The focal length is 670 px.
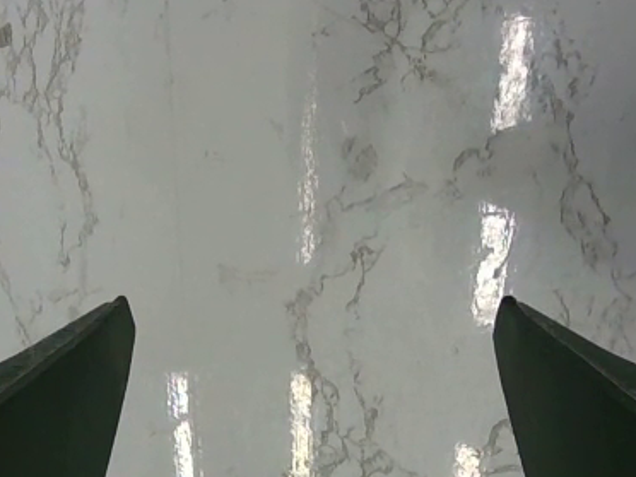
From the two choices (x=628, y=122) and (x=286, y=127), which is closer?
(x=628, y=122)

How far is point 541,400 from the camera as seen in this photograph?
0.121 m

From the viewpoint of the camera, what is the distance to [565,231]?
167 millimetres

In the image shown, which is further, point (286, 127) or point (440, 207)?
point (286, 127)

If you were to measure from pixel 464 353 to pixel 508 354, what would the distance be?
5.6 cm

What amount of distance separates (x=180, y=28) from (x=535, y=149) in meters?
0.128

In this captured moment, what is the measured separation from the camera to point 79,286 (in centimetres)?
31.7

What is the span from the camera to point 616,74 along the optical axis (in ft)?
0.486

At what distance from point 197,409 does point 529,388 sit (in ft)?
0.620

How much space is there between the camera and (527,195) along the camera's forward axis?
6.69 inches

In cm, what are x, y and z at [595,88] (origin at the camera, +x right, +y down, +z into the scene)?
(6.4, -3.5, 15.2)

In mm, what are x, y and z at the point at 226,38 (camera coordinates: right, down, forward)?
(-30, -65, 215)

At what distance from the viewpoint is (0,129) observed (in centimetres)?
31.8

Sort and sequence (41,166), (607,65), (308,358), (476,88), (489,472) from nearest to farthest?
(607,65)
(476,88)
(489,472)
(308,358)
(41,166)

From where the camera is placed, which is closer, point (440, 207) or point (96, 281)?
point (440, 207)

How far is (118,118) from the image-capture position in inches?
10.28

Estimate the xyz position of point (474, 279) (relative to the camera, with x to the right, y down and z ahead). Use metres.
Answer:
(0.044, 0.011, 0.187)

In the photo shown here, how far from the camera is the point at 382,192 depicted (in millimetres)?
196

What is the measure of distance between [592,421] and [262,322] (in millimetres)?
159

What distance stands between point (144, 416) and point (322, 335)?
5.15 inches

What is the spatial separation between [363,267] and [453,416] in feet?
0.175

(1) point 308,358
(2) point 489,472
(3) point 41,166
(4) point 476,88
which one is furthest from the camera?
(3) point 41,166

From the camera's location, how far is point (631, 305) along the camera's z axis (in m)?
0.162
